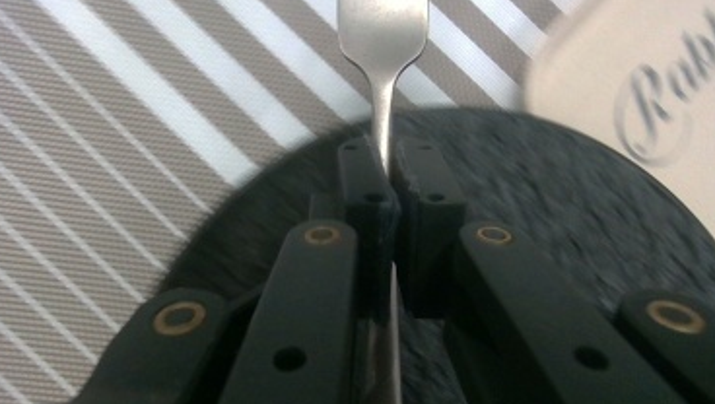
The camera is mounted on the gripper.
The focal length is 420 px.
Tell me the distance between the striped placemat located at 90,127 and pixel 403,218.
Options: 12.3 centimetres | 6.7 centimetres | 22.4 centimetres | 40.8 centimetres
12.3 centimetres

i need the depth for pixel 346,68
Options: 55.0 centimetres | 103.1 centimetres | 15.7 centimetres | 29.4 centimetres
15.7 centimetres

Okay, the metal fork located at 385,39 versus the striped placemat located at 90,127: which one's closer to the camera?
Options: the striped placemat | the metal fork
the metal fork

Is it more than 30 centimetres from the camera to the dark round plate located at 568,235?
Options: Yes | No
No

Pixel 403,218 and pixel 20,115: which one is nearer to the camera?
Options: pixel 403,218 | pixel 20,115
pixel 403,218

I want to know how far pixel 539,72 is from the camera.
Options: 28.4 centimetres | 50.7 centimetres | 8.9 centimetres | 15.9 centimetres
15.9 centimetres

